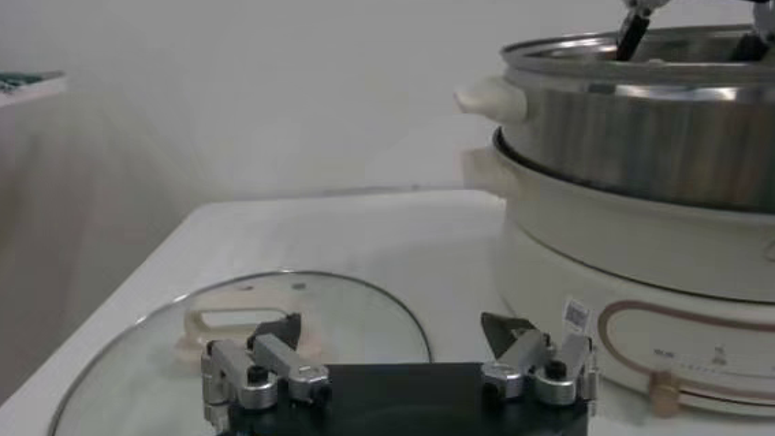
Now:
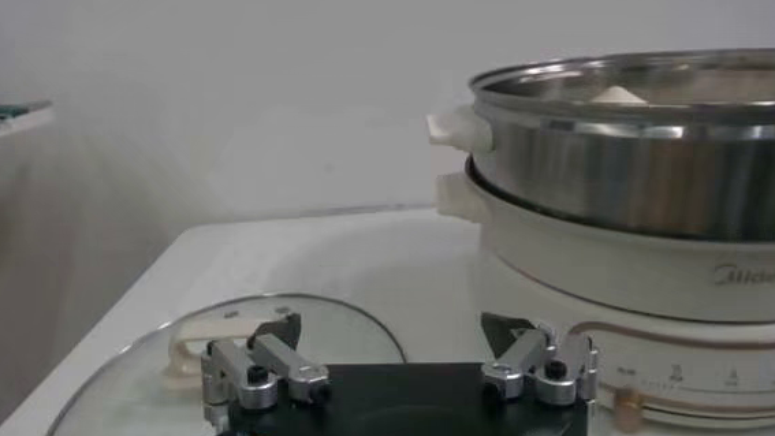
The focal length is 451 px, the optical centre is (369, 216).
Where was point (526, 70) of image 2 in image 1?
[560, 43]
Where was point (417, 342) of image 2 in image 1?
[439, 322]
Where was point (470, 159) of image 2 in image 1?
[499, 134]
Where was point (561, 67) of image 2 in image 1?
[596, 41]
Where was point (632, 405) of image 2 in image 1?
[669, 388]
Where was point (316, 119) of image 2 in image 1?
[333, 95]
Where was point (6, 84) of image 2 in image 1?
[19, 54]
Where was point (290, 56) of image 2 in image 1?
[307, 29]
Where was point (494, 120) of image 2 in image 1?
[528, 87]
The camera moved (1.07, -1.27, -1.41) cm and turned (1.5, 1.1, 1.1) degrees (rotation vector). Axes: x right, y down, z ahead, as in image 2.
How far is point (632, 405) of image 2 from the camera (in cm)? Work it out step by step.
Match in image 1: (669, 388)
Lens distortion: small
Corrected for the turn = (669, 388) rotated by (-1.5, -1.1, -1.1) degrees = (663, 394)
Parallax in x = 663 - 632 = 31 px
Pixels from centre = 663 - 369 = 294 px
Depth = (focal length * move right - pixels from centre * move ahead) / parallax = (451 * 1.07 - 294 * (-1.41)) / 31 = (482.57 - (-414.54)) / 31 = 897.11 / 31 = 28.9 cm
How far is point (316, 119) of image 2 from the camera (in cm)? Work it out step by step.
Match in image 1: (333, 95)
Lens distortion: small
Corrected for the turn = (333, 95) rotated by (-1.5, -1.1, -1.1) degrees = (322, 108)
Parallax in y = 108 - 119 = -11 px
Pixels from centre = 108 - 216 = -108 px
Depth = (focal length * move down - pixels from centre * move ahead) / parallax = (451 * (-1.27) - (-108) * (-1.41)) / (-11) = (-572.77 - 152.28) / (-11) = -725.05 / (-11) = 65.9 cm
